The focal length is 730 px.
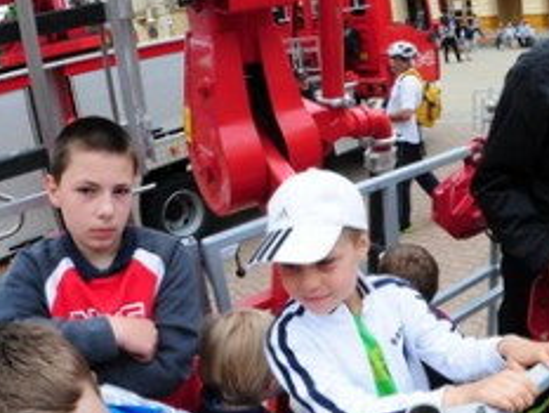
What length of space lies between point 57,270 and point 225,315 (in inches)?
20.0

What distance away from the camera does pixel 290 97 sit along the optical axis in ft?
11.8

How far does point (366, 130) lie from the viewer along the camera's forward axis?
432 cm

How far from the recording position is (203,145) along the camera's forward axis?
3.62 m

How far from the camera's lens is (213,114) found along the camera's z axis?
11.4 feet

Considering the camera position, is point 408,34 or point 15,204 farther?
point 408,34

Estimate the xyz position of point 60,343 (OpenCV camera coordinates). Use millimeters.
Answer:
(-390, 252, 1439)

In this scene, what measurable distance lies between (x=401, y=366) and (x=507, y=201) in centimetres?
84

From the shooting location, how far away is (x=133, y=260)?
2.27 metres

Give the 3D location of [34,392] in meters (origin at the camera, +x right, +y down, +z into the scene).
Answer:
(-0.40, 0.32, 1.34)

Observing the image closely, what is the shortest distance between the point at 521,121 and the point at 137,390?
1.43 meters

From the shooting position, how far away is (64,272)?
88.4 inches

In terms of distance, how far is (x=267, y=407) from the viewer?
95.8 inches

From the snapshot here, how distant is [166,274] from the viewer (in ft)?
7.47

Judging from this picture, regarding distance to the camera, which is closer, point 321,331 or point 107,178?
point 321,331

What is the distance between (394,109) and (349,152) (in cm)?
361

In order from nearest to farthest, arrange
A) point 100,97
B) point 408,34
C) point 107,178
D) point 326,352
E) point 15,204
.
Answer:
point 326,352
point 107,178
point 15,204
point 100,97
point 408,34

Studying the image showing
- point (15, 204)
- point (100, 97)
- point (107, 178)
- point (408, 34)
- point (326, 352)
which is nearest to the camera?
point (326, 352)

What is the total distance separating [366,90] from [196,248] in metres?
8.83

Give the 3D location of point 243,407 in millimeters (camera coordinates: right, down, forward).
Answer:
(-82, 601, 2262)

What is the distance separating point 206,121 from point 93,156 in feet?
4.64

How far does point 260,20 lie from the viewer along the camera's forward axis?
11.5ft

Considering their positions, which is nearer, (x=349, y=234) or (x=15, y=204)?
(x=349, y=234)
